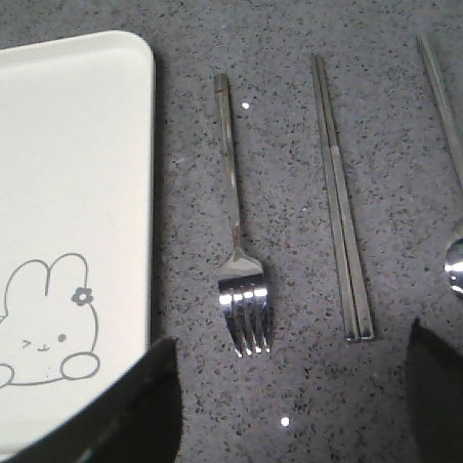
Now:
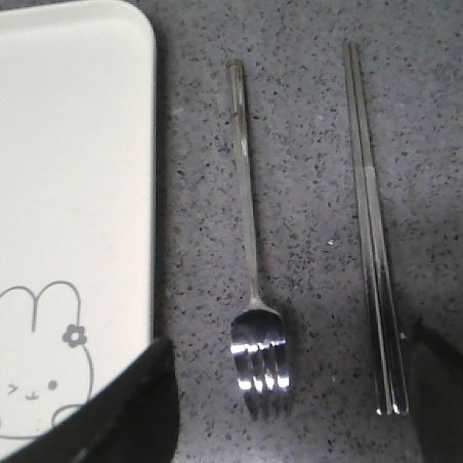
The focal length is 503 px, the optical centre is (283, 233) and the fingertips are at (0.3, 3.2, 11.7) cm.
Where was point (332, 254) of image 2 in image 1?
[305, 219]
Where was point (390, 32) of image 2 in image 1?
[349, 46]
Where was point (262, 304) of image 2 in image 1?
[246, 262]
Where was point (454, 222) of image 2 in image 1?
[408, 187]
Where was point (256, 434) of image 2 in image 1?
[241, 368]
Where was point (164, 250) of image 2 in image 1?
[161, 224]
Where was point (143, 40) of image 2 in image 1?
[144, 64]
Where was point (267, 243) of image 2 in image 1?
[249, 213]
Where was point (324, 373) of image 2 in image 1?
[300, 314]
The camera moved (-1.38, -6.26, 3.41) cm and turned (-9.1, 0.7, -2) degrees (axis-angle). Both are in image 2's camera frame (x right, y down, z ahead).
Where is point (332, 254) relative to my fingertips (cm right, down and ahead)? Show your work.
Same point in image 1: (305, 219)
Lens distortion: small
Without the rotation = (305, 219) rotated by (9.1, -0.7, 2) degrees = (301, 139)
Shift in y = 139 − 254 = -115 px
Pixels from centre = 139 − 233 = -94 px
Depth = (focal length × move down − pixels from centre × move ahead) ÷ shift = (503 × (-6.26) − (-94) × 3.41) ÷ (-115) = (-3148.78 − (-320.54)) ÷ (-115) = -2828.24 ÷ (-115) = 24.6 cm
Right of the camera = (x − centre x) × depth ÷ focal length = (332 − 283) × 24.6 ÷ 503 = 2.4 cm
Down from the camera = (y − centre y) × depth ÷ focal length = (254 − 233) × 24.6 ÷ 503 = 1.0 cm
Offset = (right, down, depth) − fingertips = (2.4, 1.0, 24.6) − (0.3, 3.2, 11.7) = (2.1, -2.2, 12.9) cm
Between the fingers? no
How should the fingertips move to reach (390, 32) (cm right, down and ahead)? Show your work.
Same point in image 1: (349, 46)
Lens distortion: small
Without the rotation = (349, 46) rotated by (9.1, -0.7, 2) degrees = (356, -48)
Shift in y = -48 − 32 = -80 px
Pixels from centre = -48 − 233 = -281 px
Depth = (focal length × move down − pixels from centre × move ahead) ÷ shift = (503 × (-6.26) − (-281) × 3.41) ÷ (-80) = (-3148.78 − (-958.21)) ÷ (-80) = -2190.57 ÷ (-80) = 27.4 cm
Right of the camera ≈ 5.8 cm
Down from the camera ≈ -10.8 cm
Offset = (right, down, depth) − fingertips = (5.8, -10.8, 27.4) − (0.3, 3.2, 11.7) = (5.5, -14.0, 15.7) cm
Between the fingers? no
